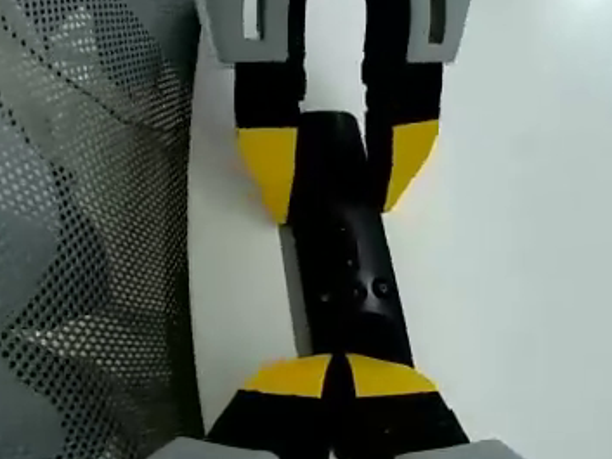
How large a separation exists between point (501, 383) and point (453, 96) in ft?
0.535

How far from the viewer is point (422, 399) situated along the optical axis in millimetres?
78

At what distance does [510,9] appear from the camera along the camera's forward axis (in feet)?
0.809

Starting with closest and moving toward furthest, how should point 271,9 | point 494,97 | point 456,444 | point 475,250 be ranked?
1. point 456,444
2. point 271,9
3. point 475,250
4. point 494,97

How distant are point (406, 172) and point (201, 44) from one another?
140 mm

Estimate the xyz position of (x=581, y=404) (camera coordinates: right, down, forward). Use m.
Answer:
(0.146, 0.102, 0.142)

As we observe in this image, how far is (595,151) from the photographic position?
20.1 centimetres

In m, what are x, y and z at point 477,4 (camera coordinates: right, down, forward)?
(0.141, -0.187, 0.239)

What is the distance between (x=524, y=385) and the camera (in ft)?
0.473

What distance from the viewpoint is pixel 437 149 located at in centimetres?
18.2

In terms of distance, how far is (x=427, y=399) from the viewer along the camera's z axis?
7.8 cm

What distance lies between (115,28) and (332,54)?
123 mm

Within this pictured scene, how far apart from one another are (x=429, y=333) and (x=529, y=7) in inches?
12.60

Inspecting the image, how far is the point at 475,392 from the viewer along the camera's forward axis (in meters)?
0.142

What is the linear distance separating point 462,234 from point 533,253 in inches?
1.80

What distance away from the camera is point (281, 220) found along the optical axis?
154mm

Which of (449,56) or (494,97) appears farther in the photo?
(494,97)

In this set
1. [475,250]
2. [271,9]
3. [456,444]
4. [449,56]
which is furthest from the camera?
[475,250]

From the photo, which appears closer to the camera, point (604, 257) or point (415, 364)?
point (415, 364)

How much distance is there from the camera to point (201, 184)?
6.28 inches

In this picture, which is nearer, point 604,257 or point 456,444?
point 456,444

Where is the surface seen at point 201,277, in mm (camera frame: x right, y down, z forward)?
(-43, 20, 146)

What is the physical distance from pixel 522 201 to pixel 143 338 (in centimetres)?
20.2
